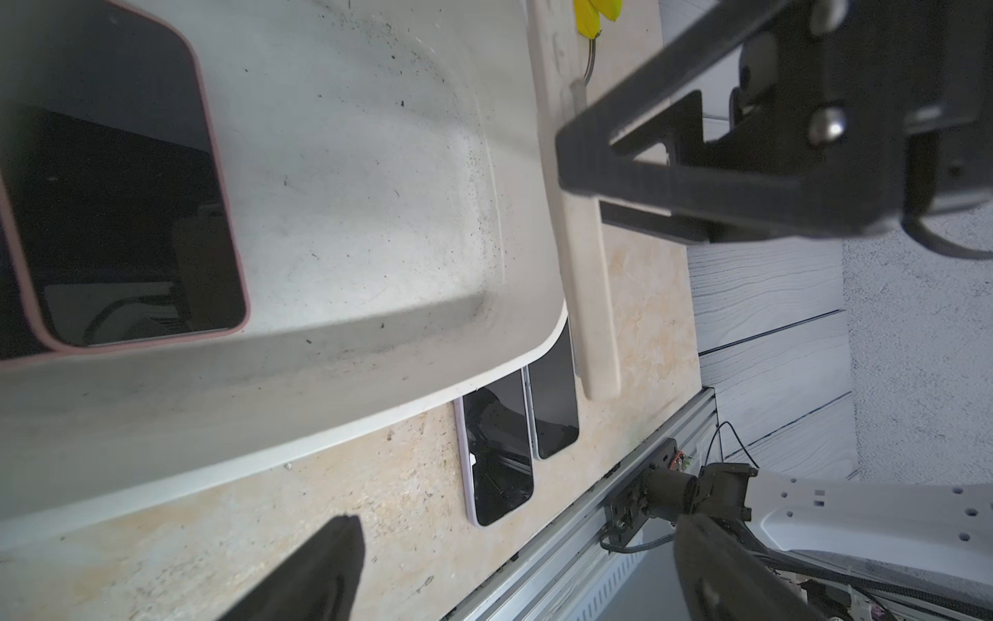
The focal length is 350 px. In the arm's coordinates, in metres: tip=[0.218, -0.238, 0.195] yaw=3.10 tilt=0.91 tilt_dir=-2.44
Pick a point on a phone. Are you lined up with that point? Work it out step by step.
Phone: pixel (491, 410)
Going straight down, the gripper lands at: (316, 429)
Gap right in the image ≈ 0.139 m
Gap up in the image ≈ -0.002 m
Image right, in the arm's axes = (cos(yaw), sin(yaw)) = (cos(3.10), sin(3.10)) = (-0.999, 0.042)
Image up, in the arm's axes = (-sin(yaw), cos(yaw)) = (-0.042, -0.999)
Move = gap right × image right + gap up × image up = 0.139 × (-0.999, 0.042) + (-0.002) × (-0.042, -0.999) = (-0.139, 0.008) m
Goal = tip + move = (0.218, -0.238) + (-0.139, 0.008) = (0.079, -0.230) m
Length of the move = √((-0.139)² + 0.008²) = 0.139 m
Lined up (within 0.02 m)? 0.139 ≥ 0.02, so no
